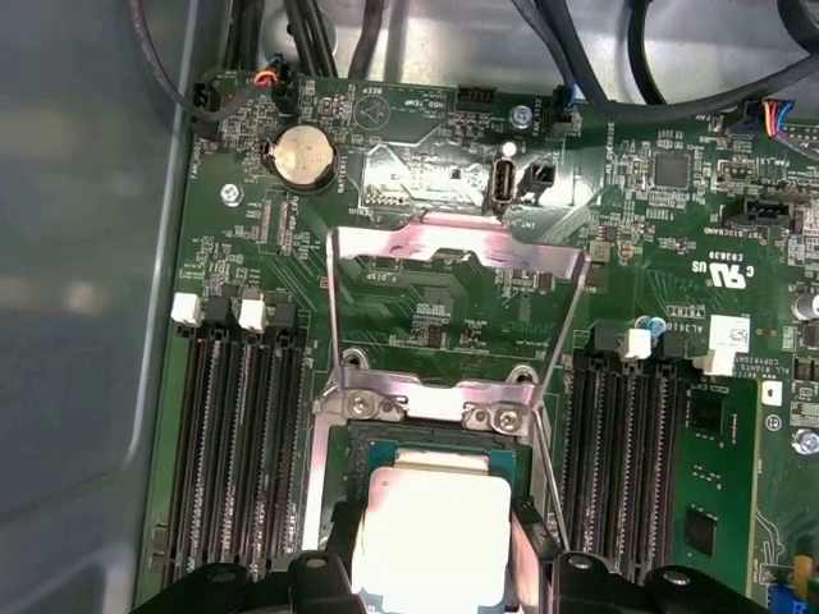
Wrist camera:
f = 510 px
**how far away is the chip at x=669, y=165 from the camera in this shot**
16.9 centimetres.

**Grasp planning: width of the chip at x=669, y=165?**
I'd estimate 1.1 centimetres.

